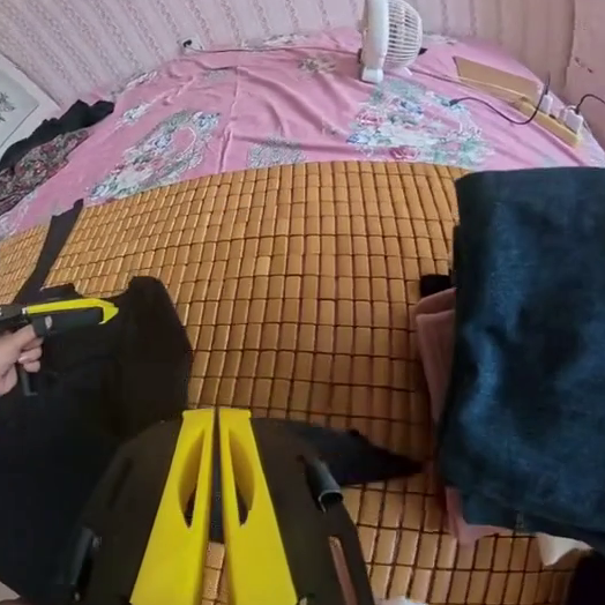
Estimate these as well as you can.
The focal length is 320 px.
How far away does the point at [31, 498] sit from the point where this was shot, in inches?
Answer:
Approximately 11.0 inches.
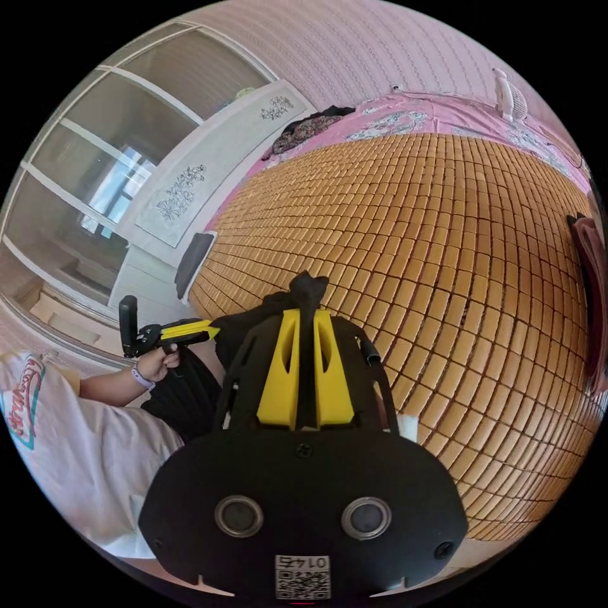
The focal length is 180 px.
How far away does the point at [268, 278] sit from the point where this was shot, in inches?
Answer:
Approximately 14.4 inches.
